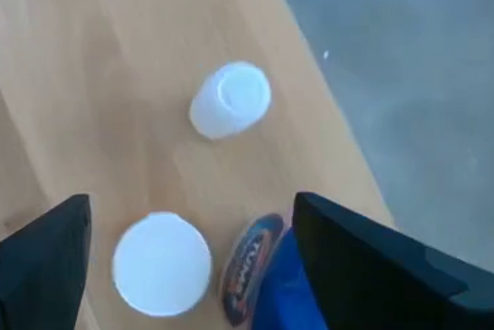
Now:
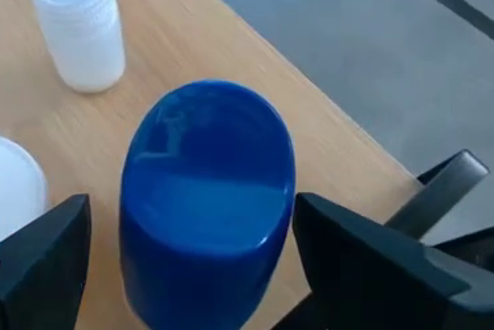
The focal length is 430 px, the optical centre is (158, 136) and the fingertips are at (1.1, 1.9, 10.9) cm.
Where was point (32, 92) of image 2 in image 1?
[165, 125]
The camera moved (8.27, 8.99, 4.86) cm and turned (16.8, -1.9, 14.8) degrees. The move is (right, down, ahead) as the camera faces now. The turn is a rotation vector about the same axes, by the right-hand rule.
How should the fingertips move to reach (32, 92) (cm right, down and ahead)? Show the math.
Same point in image 1: (165, 125)
Lens distortion: small
Corrected for the turn = (165, 125) rotated by (-16.8, 1.9, -14.8) degrees = (193, 249)
Shift in x = 193 - 32 = 161 px
Pixels from centre = 193 - 158 = 35 px
Depth = (focal length × move right - pixels from centre × move ahead) / shift = (430 × 8.27 - 35 × 4.86) / 161 = (3556.1 - 170.1) / 161 = 3386 / 161 = 21.0 cm
Right of the camera = (x - centre x) × depth / focal length = (32 - 158) × 21.0 / 430 = -6.2 cm
Down from the camera = (y - centre y) × depth / focal length = (92 - 136) × 21.0 / 430 = -2.1 cm
Offset = (right, down, depth) - fingertips = (-6.2, -2.1, 21.0) - (1.1, 1.9, 10.9) = (-7.3, -4.0, 10.1) cm
Between the fingers? no
